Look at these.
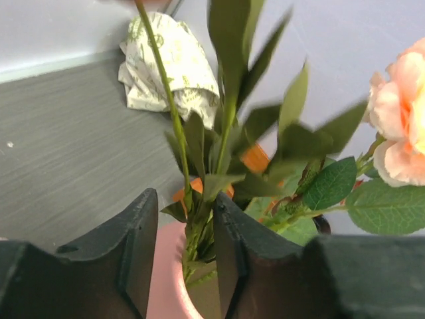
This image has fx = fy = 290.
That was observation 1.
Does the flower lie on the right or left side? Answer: right
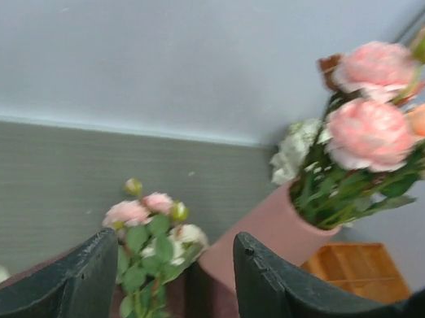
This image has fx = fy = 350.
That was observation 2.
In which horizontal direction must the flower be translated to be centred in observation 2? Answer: left
